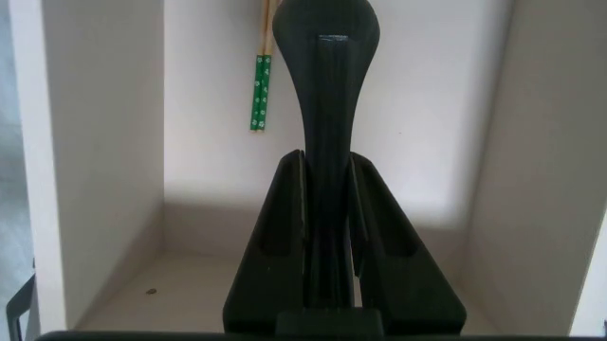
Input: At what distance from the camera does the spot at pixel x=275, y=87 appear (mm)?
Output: 311
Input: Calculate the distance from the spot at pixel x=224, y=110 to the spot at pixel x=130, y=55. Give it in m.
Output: 0.096
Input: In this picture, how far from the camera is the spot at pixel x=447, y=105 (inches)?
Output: 12.3
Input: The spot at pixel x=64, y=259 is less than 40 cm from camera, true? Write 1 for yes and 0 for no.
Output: 1
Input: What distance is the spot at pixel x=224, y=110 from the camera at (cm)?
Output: 32.1
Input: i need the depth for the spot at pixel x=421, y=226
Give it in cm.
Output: 33.7
